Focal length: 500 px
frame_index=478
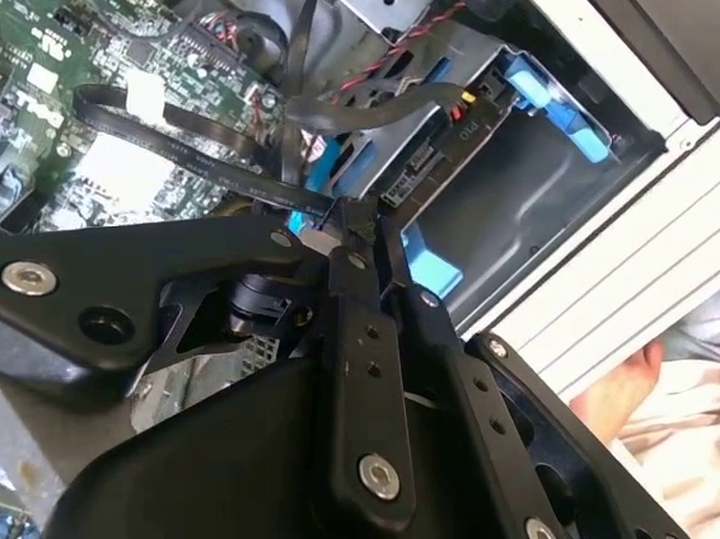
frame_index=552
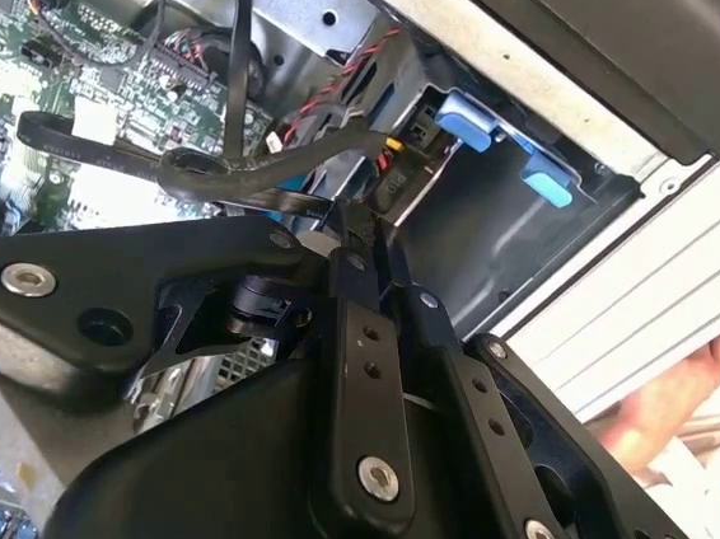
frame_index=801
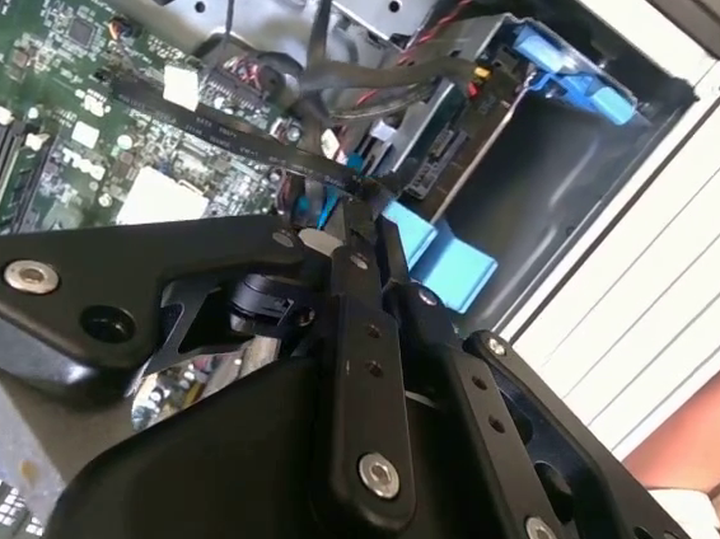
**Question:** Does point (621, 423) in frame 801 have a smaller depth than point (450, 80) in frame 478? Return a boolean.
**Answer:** false

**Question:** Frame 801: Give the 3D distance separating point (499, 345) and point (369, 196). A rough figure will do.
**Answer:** 6 centimeters

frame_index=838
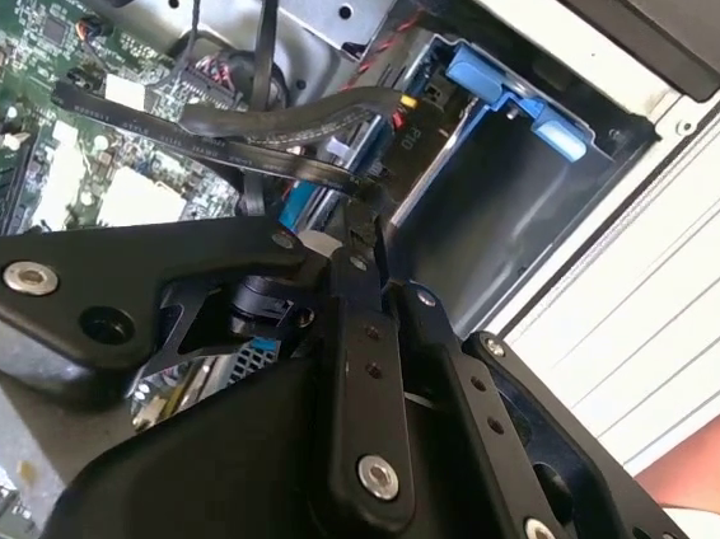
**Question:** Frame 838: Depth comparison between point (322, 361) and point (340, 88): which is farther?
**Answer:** point (340, 88)

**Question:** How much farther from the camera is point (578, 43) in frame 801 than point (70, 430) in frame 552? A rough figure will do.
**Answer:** 10 centimeters

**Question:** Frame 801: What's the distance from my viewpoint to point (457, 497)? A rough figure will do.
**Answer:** 8 centimeters

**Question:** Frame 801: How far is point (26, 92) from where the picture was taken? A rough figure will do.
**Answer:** 28 centimeters

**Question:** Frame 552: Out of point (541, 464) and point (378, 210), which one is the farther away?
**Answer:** point (378, 210)

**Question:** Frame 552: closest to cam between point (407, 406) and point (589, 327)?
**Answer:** point (407, 406)

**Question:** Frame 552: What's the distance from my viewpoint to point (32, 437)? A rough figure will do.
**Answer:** 6 centimeters

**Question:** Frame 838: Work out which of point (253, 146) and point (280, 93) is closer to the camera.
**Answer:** point (253, 146)

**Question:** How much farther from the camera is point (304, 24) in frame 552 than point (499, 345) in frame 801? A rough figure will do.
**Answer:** 6 centimeters

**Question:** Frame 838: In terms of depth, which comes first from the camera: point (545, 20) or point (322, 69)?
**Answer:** point (545, 20)

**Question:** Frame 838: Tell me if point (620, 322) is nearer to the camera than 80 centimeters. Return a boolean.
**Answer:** true

